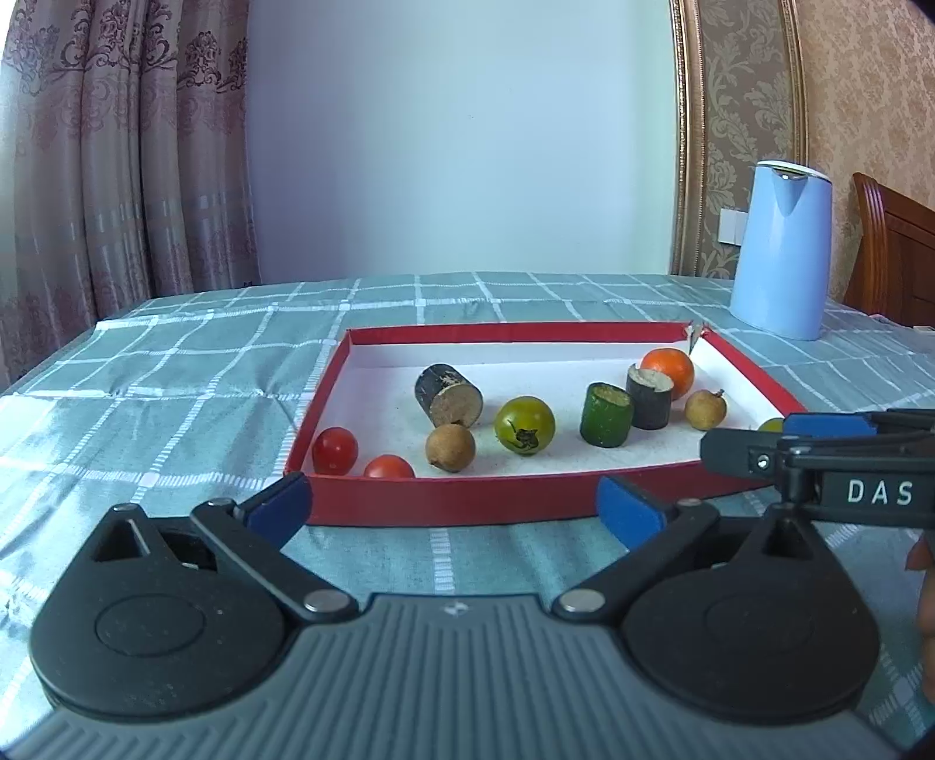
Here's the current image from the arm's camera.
Which side of the image has the light blue kettle in it, left or right?
right

Someone behind the camera is looking at the dark sugarcane stub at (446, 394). Which way should they turn their head to see the light blue kettle, right or left?
right

If the camera focused exactly on the dark sugarcane stub, would the light blue kettle be blurred because it lies behind the focus or in front of the focus?
behind the focus

If the items were listed from top to bottom as they appear in the image, would the light blue kettle come after the green tomato at (524, 423)?
no

Towing the light blue kettle and the green tomato at (524, 423) away from the lens together, is the light blue kettle the trailing one?
no

